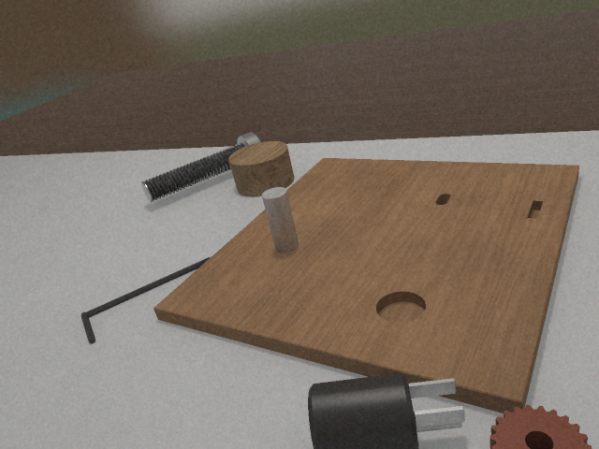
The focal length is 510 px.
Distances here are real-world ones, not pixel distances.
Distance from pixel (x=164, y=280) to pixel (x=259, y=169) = 12.5cm
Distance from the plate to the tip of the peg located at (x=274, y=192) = 3.8cm
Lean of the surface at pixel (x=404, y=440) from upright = 7°
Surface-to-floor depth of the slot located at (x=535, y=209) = 0.6cm
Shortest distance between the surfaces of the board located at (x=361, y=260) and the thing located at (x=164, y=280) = 0.6cm
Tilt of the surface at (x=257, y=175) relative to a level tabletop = 90°
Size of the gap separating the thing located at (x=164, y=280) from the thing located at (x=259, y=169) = 9.2cm
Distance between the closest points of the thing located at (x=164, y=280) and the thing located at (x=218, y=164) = 11.6cm
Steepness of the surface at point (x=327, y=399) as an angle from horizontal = 9°
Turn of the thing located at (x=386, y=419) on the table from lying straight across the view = 2°
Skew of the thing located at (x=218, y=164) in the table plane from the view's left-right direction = 33°
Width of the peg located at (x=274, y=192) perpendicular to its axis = 1.5cm
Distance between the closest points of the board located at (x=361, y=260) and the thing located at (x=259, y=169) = 1.3cm
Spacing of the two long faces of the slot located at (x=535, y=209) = 0.6cm
